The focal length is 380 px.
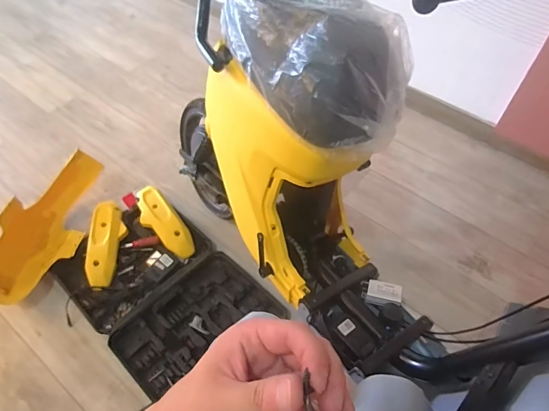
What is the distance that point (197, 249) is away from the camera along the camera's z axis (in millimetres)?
1188

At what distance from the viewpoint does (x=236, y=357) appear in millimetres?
227

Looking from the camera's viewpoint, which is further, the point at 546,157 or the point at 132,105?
the point at 132,105

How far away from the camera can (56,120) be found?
5.046 ft

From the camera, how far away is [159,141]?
5.069 ft

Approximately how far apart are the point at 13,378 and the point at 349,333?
0.885 m

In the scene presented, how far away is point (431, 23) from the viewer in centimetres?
128.0

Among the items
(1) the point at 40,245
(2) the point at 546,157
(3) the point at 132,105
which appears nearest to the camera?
(1) the point at 40,245

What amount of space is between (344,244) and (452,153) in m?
0.753

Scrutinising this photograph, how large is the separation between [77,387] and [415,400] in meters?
0.854

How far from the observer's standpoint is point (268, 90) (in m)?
0.641

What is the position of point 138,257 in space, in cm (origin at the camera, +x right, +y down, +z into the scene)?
(-43.1, 17.4, 120.4)

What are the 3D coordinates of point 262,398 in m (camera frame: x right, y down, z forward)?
(-0.006, 0.103, 0.189)

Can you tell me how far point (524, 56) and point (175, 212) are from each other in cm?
117.6

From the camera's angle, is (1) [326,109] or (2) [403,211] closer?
(1) [326,109]

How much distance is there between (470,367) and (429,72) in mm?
1111

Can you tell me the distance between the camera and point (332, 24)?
572mm

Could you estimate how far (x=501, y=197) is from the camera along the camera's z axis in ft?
4.482

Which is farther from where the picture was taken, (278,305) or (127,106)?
(127,106)

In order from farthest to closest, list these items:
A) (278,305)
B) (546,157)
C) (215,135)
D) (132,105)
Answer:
(132,105)
(546,157)
(278,305)
(215,135)

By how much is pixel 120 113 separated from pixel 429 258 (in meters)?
1.339

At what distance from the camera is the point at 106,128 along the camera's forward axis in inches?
60.10

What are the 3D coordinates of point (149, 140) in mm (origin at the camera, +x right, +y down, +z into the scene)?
(-485, -243, 1536)
